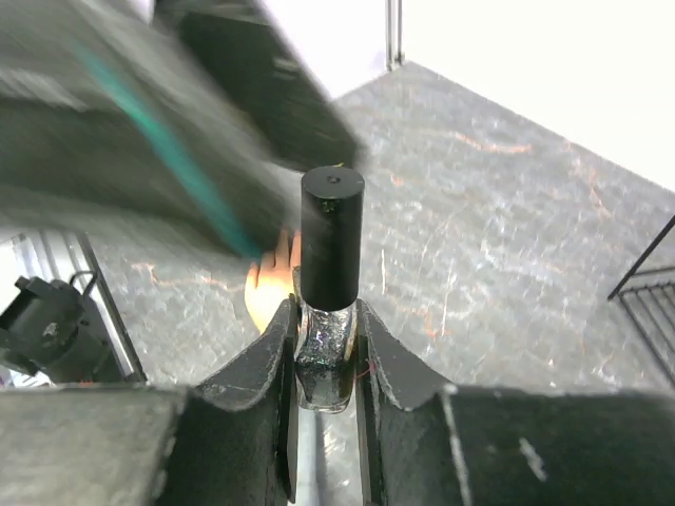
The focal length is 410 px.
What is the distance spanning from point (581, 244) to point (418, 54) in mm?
549

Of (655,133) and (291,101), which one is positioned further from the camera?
(655,133)

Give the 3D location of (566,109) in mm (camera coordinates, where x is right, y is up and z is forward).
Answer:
(375, 235, 662)

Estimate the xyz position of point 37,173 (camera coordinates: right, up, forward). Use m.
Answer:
(-0.050, 0.014, 0.069)

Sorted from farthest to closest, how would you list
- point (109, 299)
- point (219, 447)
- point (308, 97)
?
point (109, 299)
point (308, 97)
point (219, 447)

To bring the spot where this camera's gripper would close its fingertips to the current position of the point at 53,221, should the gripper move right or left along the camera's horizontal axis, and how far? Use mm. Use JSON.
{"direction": "left", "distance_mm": 48}

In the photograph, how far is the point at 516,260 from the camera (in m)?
0.53

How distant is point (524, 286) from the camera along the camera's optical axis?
0.50 m

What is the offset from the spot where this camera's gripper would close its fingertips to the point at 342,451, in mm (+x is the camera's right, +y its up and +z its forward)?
(9, -179, 264)

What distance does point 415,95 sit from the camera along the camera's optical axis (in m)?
0.78

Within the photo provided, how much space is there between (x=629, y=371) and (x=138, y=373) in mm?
549

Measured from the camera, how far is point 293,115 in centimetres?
13.4

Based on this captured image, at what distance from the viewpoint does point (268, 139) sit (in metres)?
0.14

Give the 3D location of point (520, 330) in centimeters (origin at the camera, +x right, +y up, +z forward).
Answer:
(21.1, -8.8, 46.9)

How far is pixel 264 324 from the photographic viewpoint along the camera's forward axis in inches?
18.96

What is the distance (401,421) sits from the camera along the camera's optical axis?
6.2 centimetres

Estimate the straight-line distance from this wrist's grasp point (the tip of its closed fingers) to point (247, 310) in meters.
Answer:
0.40

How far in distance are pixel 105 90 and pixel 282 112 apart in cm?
7.7

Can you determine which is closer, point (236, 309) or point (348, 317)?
point (348, 317)

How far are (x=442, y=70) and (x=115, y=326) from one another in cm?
74.3

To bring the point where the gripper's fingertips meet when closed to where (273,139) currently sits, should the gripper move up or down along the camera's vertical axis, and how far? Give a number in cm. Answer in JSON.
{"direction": "up", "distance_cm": 5.9}

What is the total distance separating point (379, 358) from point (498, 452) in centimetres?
6.2

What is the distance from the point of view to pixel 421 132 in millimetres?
708

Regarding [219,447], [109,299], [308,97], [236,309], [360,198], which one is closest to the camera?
[219,447]

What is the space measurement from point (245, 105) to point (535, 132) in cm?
66.6

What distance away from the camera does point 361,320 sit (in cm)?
12.8

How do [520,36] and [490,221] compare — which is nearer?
[490,221]
